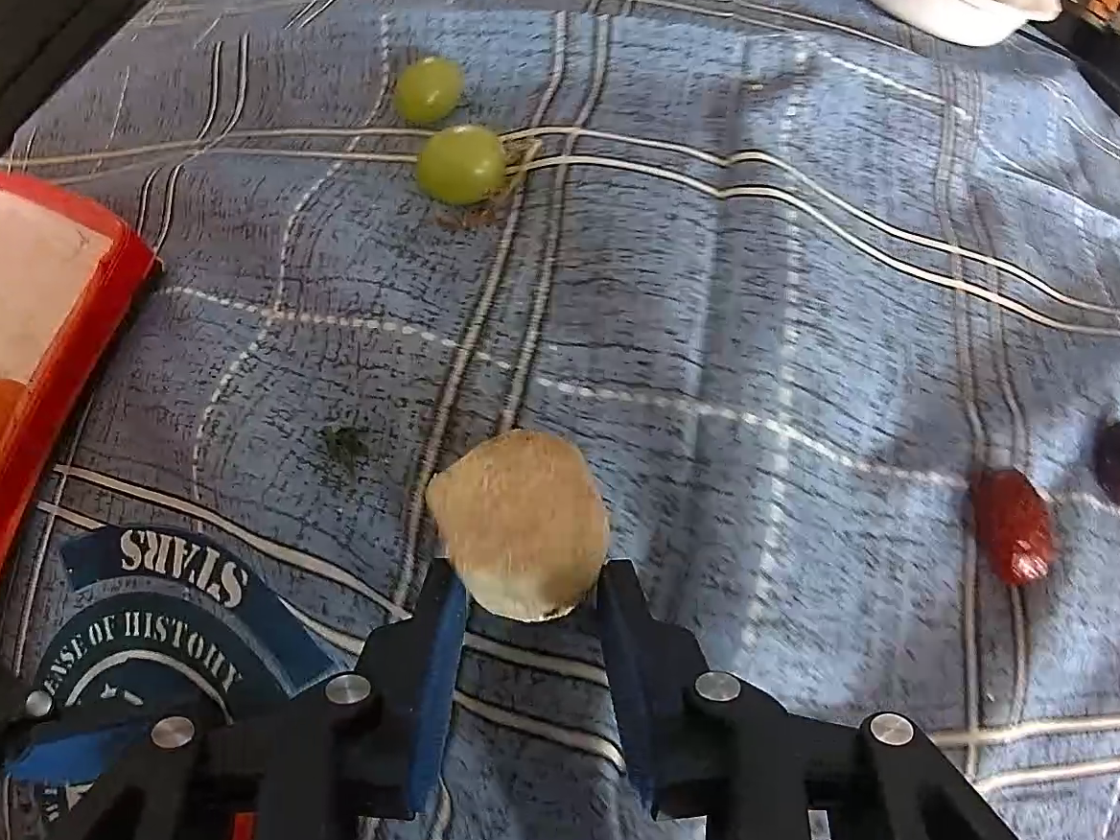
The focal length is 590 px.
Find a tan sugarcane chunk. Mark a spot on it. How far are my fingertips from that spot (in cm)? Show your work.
Where the fingertips would meet: pixel (529, 587), depth ≈ 12.9 cm
Tan sugarcane chunk: pixel (519, 525), depth ≈ 10.2 cm
Forward = object depth − fingertip depth = 10.2 − 12.9 = -2.7 cm
Right of the fingertips ≈ -0.2 cm
Down from the fingertips ≈ -1.9 cm
Straight-line distance = √(forward² + right² + down²) = √((-2.7)² + (-0.2)² + (-1.9)²) = 3.3 cm
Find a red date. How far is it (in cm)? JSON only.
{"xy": [1014, 527], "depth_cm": 11.3}
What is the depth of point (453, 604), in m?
0.10
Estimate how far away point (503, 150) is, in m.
0.17
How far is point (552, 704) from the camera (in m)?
0.12
